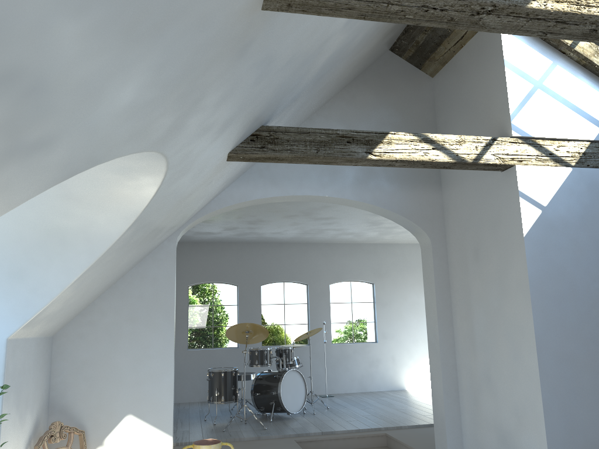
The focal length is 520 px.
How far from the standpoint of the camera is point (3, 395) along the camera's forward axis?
3.28 m

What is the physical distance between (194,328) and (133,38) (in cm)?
876

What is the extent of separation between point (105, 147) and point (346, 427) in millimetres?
5740

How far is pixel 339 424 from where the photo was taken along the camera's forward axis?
6.96 meters

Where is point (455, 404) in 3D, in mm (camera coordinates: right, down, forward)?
(1531, 1766, 5094)

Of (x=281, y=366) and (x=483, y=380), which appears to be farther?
(x=281, y=366)

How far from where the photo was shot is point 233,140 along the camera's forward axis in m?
3.58

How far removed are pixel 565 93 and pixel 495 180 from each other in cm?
96

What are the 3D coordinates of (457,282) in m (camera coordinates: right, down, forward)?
(1.58, 0.58, 5.18)

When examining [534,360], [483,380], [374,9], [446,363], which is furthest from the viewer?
[446,363]

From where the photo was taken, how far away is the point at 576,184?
4.36 meters

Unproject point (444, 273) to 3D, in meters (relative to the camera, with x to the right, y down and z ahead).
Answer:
(1.49, 0.50, 5.34)

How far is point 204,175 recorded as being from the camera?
381cm

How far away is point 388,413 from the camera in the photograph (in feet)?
25.2

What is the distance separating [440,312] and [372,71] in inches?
104

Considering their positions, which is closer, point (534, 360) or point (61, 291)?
point (61, 291)

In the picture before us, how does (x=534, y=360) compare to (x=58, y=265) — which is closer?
(x=58, y=265)

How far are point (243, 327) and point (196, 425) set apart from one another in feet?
4.83

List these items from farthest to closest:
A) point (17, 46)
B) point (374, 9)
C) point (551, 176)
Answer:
point (551, 176) → point (374, 9) → point (17, 46)

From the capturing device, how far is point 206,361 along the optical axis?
31.6 ft

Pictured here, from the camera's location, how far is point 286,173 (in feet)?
17.0

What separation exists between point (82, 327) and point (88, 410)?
0.70 meters

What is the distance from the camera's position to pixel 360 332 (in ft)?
34.2
